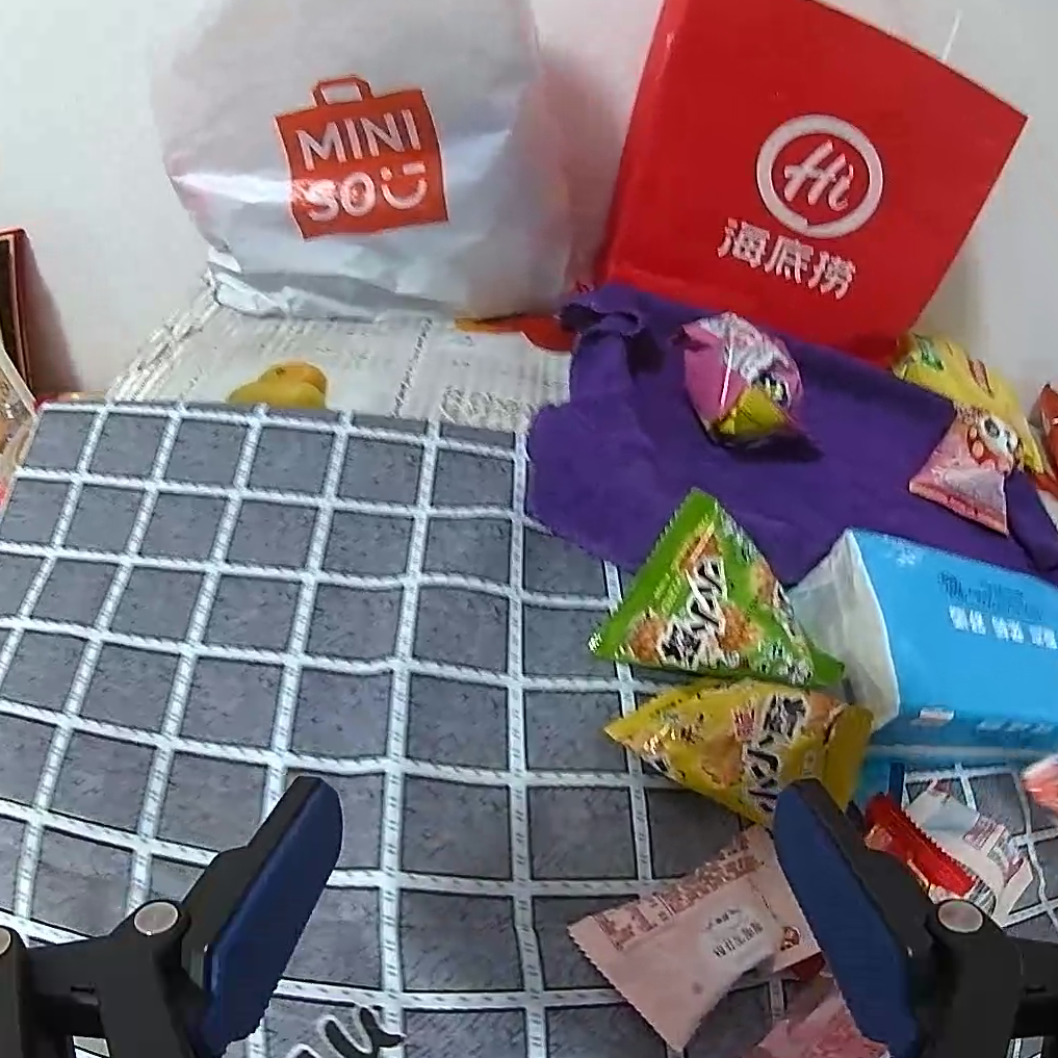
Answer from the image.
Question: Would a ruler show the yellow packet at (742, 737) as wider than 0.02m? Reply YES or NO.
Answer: YES.

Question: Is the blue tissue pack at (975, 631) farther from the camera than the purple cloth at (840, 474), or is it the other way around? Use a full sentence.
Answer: Of the blue tissue pack at (975, 631) and the purple cloth at (840, 474), the more distant from the viewpoint is the purple cloth.

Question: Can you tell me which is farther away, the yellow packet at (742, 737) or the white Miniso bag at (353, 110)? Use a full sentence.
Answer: Between the yellow packet at (742, 737) and the white Miniso bag at (353, 110), the more distant from the lens is the white Miniso bag.

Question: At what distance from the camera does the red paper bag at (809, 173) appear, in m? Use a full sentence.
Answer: In camera coordinates, the red paper bag at (809, 173) has a depth of 0.305m.

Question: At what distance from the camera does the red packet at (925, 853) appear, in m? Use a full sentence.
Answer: The red packet at (925, 853) is at a depth of 0.195m.

